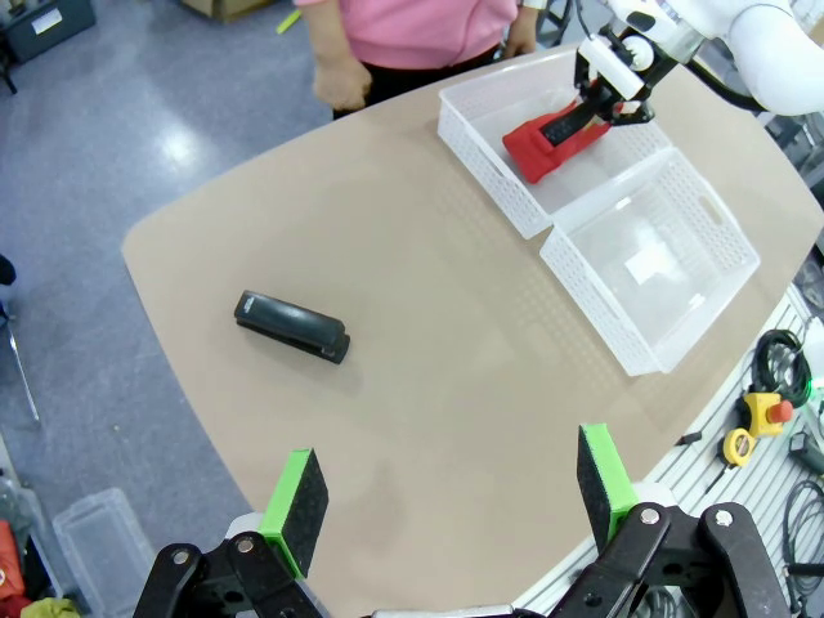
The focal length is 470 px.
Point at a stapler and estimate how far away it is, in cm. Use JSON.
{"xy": [292, 326], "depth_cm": 43.4}
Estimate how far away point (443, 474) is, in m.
0.46
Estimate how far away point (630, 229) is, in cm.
60.4
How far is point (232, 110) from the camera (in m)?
1.64
